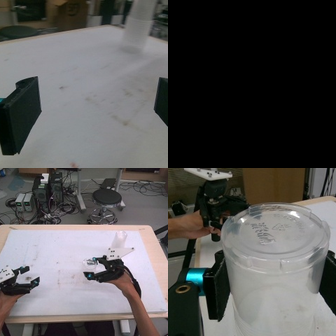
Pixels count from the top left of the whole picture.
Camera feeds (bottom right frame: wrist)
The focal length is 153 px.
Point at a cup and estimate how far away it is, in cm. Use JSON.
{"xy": [275, 269], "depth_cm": 6.8}
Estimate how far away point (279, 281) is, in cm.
7.2
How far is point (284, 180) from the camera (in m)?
1.80
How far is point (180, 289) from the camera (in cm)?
6.9
